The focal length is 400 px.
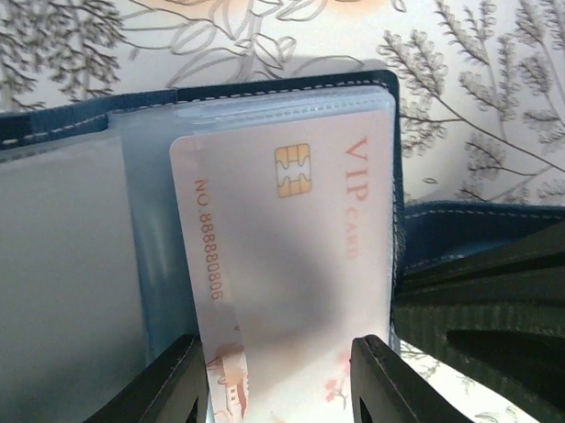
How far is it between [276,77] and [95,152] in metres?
0.045

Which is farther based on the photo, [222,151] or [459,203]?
[459,203]

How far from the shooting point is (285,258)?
93 mm

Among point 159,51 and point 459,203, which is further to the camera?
point 459,203

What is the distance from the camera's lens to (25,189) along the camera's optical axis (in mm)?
77

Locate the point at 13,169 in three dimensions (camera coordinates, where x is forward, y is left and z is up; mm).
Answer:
(76, 53, 8)

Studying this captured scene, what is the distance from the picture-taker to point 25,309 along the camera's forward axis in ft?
0.266

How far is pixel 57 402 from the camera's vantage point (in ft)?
0.295

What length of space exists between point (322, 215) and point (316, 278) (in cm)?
1.6

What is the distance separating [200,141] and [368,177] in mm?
44

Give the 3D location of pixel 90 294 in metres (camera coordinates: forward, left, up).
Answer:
(0.085, 0.042, -0.018)

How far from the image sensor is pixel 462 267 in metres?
0.112

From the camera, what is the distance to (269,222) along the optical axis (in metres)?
0.089

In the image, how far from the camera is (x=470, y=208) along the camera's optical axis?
0.124 metres

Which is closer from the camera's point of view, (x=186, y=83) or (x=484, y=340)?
(x=186, y=83)

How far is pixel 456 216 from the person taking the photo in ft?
0.404
